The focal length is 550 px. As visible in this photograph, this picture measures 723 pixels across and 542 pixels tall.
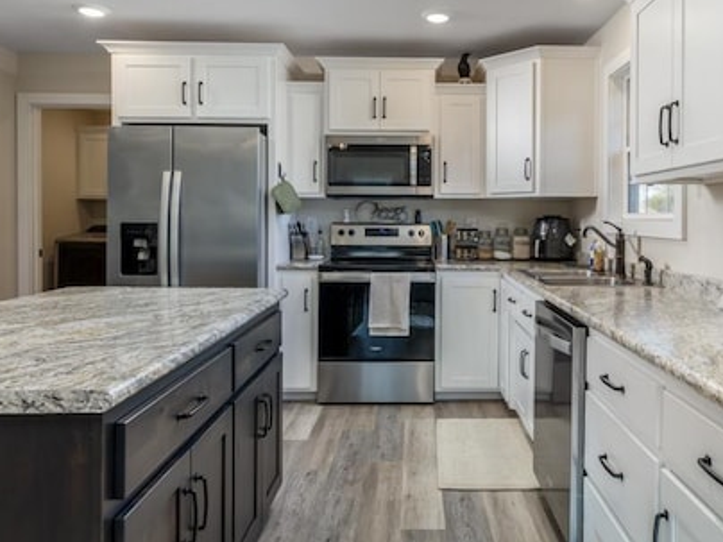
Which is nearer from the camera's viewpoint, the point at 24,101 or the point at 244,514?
the point at 244,514

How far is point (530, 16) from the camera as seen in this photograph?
3100mm

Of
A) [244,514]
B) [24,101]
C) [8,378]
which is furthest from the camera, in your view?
[24,101]

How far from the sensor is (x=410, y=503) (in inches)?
96.6

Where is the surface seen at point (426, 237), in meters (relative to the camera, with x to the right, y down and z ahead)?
(0.48, -0.25, 3.91)

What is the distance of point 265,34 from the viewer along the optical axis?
368cm

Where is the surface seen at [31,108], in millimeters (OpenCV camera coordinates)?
(-2472, -1251, 4452)

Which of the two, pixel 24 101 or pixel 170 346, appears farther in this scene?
pixel 24 101

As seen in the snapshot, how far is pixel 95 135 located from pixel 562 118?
452cm

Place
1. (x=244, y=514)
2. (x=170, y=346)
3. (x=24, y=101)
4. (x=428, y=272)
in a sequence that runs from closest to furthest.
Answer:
(x=170, y=346)
(x=244, y=514)
(x=428, y=272)
(x=24, y=101)

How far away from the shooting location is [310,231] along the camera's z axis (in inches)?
169

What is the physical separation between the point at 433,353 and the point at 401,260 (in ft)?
2.29

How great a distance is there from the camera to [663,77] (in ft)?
6.07

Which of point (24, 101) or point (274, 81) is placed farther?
point (24, 101)

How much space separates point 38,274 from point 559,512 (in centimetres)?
418

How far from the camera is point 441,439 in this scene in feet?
10.2

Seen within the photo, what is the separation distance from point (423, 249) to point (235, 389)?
2348 millimetres

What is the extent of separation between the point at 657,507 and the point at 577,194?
2492mm

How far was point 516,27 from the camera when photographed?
330cm

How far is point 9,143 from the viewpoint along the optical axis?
442 centimetres

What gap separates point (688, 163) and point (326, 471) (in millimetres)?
2127

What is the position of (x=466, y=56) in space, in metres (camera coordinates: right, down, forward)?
(0.76, -1.55, 3.80)

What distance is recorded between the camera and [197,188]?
3516mm
